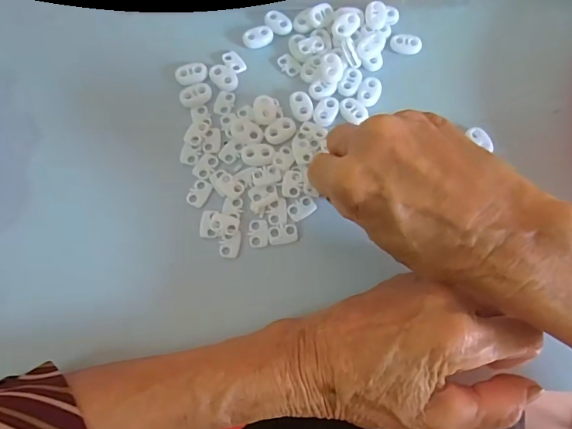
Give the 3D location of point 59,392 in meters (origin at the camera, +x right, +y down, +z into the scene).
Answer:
(-0.109, 0.086, 0.217)

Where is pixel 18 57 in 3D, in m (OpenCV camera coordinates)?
(-0.179, -0.106, 0.305)

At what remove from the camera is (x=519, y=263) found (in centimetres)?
17.3

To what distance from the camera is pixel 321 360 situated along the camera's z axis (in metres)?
0.210

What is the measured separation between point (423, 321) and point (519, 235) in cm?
5.7

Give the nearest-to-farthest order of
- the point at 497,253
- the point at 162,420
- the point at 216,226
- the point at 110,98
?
the point at 497,253
the point at 162,420
the point at 216,226
the point at 110,98

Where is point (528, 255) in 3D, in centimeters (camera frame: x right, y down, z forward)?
(9.9, 1.7, 17.2)

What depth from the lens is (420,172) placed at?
18.6cm

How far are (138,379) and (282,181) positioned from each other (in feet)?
0.459

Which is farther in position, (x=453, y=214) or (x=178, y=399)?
(x=178, y=399)

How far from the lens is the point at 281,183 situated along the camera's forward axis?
0.282m

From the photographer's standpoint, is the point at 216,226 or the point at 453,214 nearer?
the point at 453,214

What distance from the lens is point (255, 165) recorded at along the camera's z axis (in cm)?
28.6

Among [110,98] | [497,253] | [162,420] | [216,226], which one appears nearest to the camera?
[497,253]

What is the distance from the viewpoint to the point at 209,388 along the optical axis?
21.3 centimetres

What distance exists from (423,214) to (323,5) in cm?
19.7

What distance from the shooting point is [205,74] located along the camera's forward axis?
1.007ft

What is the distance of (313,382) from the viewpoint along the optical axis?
209 millimetres

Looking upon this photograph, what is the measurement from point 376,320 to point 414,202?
0.205 ft

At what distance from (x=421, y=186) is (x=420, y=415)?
0.345ft

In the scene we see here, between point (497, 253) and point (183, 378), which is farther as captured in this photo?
point (183, 378)

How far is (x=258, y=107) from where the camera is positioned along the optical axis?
29.4cm

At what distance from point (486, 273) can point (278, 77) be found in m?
0.199
